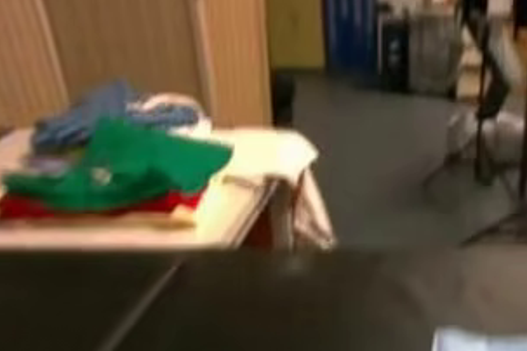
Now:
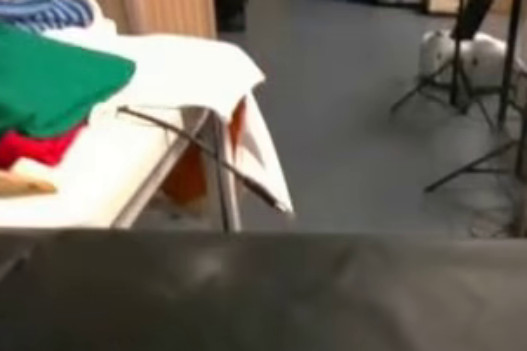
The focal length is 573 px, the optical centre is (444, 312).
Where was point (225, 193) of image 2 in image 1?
[286, 244]
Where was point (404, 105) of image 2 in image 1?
[433, 180]
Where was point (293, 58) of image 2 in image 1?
[333, 143]
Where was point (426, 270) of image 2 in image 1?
[433, 264]
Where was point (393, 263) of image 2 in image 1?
[412, 261]
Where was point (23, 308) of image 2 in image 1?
[191, 285]
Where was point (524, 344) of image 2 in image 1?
[491, 300]
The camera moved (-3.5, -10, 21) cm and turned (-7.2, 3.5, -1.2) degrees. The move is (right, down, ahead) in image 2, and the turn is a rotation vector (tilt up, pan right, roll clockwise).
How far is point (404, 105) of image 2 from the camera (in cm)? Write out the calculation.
Match in image 1: (433, 180)
Lens distortion: small
Without the rotation = (433, 180) rotated by (7.2, -3.5, 1.2) degrees = (400, 100)
Shift in y = 100 - 105 = -5 px, too small to triangulate
Estimated depth ≈ 318.4 cm
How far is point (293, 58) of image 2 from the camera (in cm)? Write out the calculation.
Match in image 1: (333, 143)
Lens distortion: small
Without the rotation = (333, 143) rotated by (7.2, -3.5, 1.2) degrees = (295, 55)
Shift in y = 55 - 58 = -3 px, too small to triangulate
Estimated depth ≈ 377.7 cm
